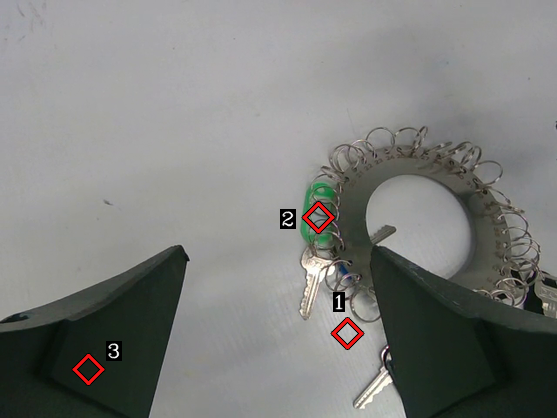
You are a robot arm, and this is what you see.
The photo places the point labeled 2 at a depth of 25 centimetres.
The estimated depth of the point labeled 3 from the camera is 8 centimetres.
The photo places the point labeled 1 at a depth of 23 centimetres.
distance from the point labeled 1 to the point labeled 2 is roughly 8 centimetres
